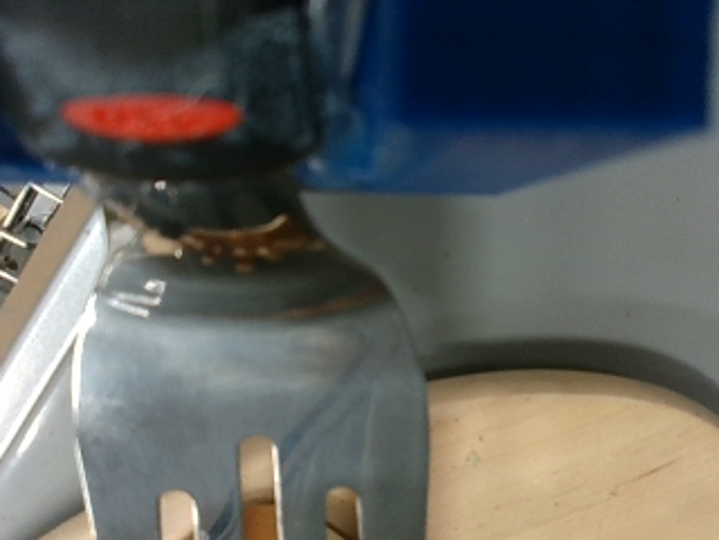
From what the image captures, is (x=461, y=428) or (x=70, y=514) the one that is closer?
(x=461, y=428)

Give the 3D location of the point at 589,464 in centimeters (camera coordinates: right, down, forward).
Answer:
(4.2, 3.8, 13.3)

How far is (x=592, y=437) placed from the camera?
0.131 m

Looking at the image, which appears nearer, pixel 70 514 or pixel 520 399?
pixel 520 399

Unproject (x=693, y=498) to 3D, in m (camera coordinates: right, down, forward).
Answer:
(0.065, 0.046, 0.139)

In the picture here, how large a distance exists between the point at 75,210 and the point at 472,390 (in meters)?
0.081

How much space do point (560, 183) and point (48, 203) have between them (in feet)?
0.615

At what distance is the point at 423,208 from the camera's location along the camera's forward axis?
12.7cm

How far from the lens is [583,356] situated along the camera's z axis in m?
0.144

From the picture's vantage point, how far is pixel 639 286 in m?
0.138

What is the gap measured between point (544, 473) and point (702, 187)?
0.203ft

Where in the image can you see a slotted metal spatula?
(248,361)

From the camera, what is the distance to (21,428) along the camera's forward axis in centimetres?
14.0

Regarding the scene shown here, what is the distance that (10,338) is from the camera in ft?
0.452

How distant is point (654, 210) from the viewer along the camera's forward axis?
0.431 feet

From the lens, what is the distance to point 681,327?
0.143m

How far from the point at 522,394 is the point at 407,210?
1.56 inches
